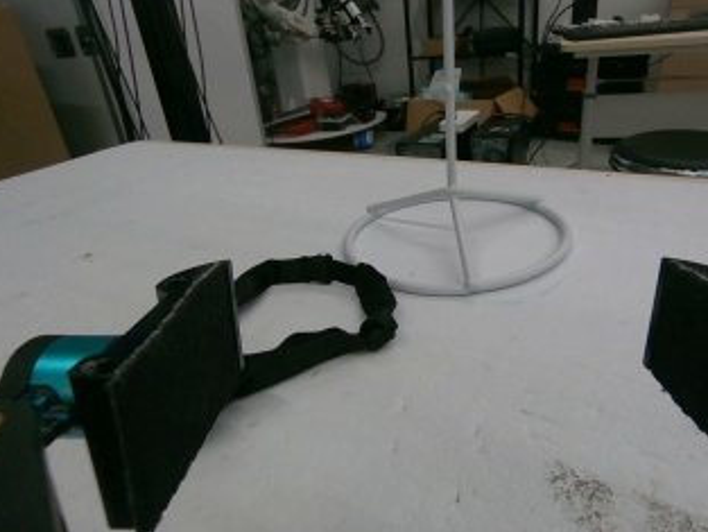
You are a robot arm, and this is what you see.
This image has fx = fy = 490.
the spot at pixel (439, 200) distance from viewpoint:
35.2 cm
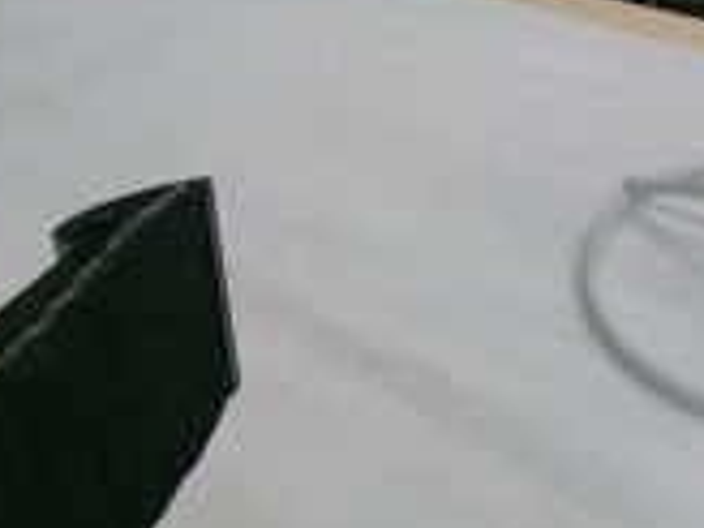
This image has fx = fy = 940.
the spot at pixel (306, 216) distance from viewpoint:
35.6 cm
